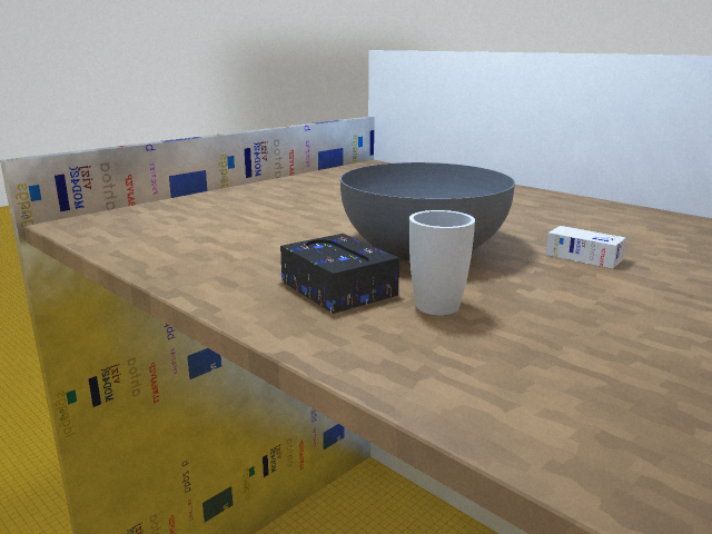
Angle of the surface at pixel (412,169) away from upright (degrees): 3
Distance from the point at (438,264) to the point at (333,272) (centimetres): 11.2
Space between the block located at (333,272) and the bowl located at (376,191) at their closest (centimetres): 3.1
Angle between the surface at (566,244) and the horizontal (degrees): 90
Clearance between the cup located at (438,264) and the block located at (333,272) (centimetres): 2.0
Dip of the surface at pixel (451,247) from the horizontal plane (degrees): 88
